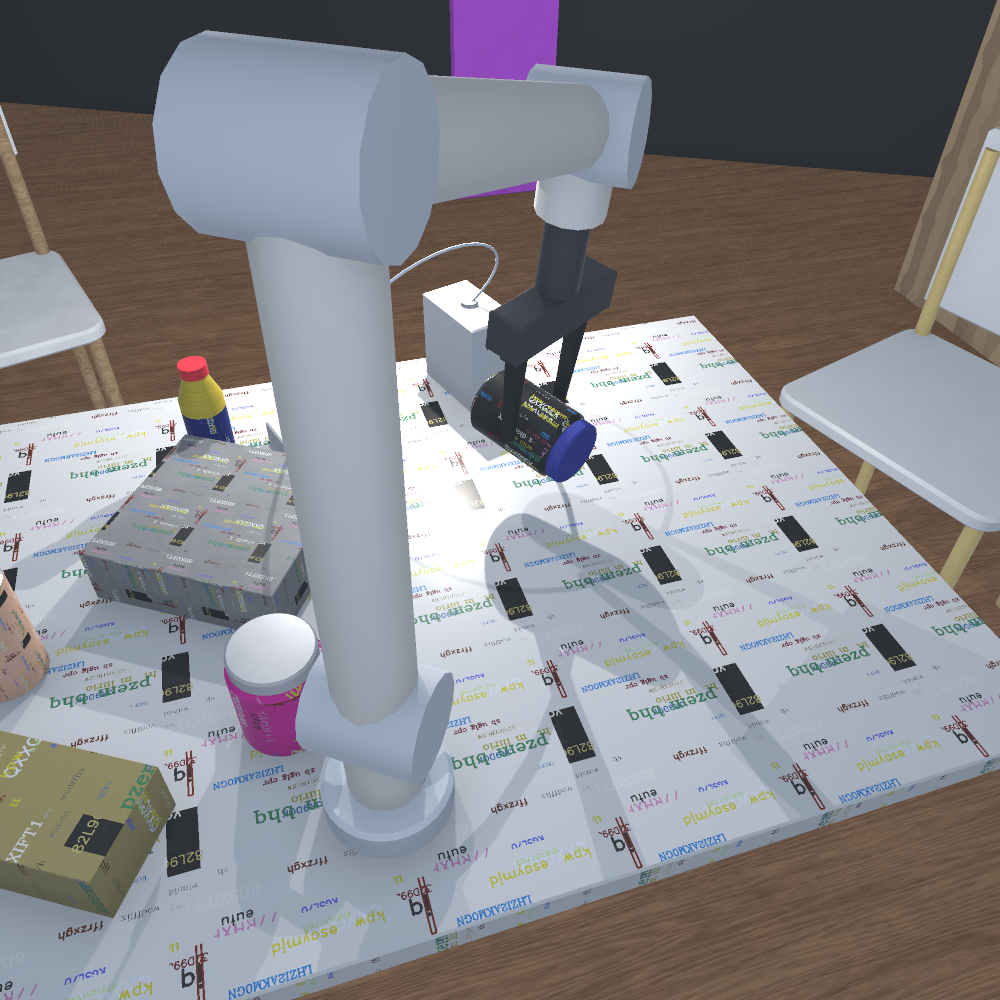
The box @ (205, 538) is how far from the camera?
A) 136 cm B) 49 cm C) 225 cm D) 82 cm
D
How far is the spot at (464, 294) beyond the jar @ (270, 678) as seen from the camera?
A) 83 cm B) 41 cm
B
How far into the scene is the bottle @ (202, 402), counting from the camera?
A) 91 cm B) 642 cm C) 175 cm D) 335 cm
A
distance the bottle @ (202, 402) and the box @ (205, 538)
A) 18 cm B) 9 cm
A
What is the distance between the camera and the spot at (991, 414)?
A) 150 cm B) 42 cm C) 282 cm D) 79 cm
A
The spot at (147, 201) or the spot at (968, 556), farther from camera?
A) the spot at (147, 201) B) the spot at (968, 556)
A
